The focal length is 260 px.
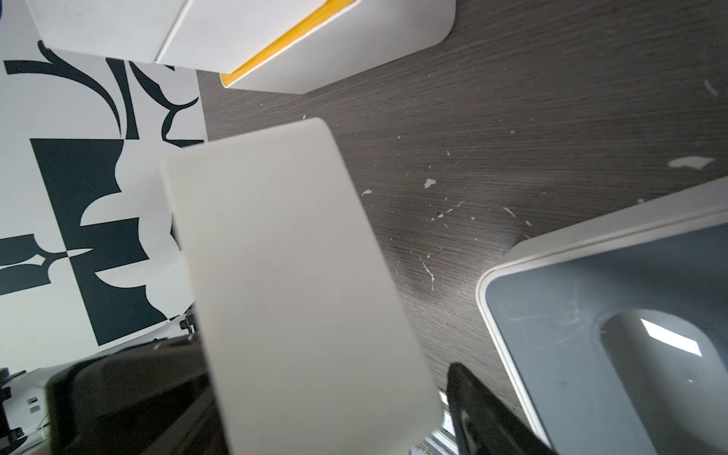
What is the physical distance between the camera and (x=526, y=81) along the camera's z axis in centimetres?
16.2

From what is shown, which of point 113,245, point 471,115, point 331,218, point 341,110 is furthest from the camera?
point 113,245

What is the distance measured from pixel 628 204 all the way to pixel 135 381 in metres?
0.26

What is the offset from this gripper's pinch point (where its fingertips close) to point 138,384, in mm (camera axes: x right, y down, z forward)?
(-94, 13, 17)

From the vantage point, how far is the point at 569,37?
5.64 inches

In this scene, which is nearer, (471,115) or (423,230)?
(471,115)

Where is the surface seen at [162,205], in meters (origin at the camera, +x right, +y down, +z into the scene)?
(-0.449, -0.053, 0.608)

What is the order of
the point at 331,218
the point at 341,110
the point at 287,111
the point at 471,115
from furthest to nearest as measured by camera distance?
the point at 287,111 → the point at 341,110 → the point at 471,115 → the point at 331,218

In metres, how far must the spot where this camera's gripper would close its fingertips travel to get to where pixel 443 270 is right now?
0.16

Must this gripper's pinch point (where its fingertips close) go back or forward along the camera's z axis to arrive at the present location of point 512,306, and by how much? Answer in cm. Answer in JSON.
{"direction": "forward", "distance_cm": 4.3}

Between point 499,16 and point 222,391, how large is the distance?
0.23 meters

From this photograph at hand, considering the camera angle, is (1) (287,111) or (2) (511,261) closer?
(2) (511,261)

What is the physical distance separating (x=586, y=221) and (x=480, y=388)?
141mm

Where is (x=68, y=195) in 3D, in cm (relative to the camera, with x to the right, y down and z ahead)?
(-55.9, -6.4, 50.3)

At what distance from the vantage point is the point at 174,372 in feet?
0.38

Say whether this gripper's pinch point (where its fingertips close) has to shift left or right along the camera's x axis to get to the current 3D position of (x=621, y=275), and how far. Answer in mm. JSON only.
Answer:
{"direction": "right", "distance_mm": 112}

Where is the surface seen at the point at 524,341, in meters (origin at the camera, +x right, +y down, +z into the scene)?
(0.095, 0.057, 0.138)

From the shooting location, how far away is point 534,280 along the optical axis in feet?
0.42

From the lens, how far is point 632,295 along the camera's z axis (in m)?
0.10

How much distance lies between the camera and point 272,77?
23.6 centimetres

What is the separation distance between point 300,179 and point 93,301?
2.390ft

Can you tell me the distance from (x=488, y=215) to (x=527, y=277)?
0.246 ft

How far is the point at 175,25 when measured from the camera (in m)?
0.15

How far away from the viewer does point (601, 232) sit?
112 millimetres

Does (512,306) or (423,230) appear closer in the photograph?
(512,306)

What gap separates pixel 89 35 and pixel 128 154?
0.53m

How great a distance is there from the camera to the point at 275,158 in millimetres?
90
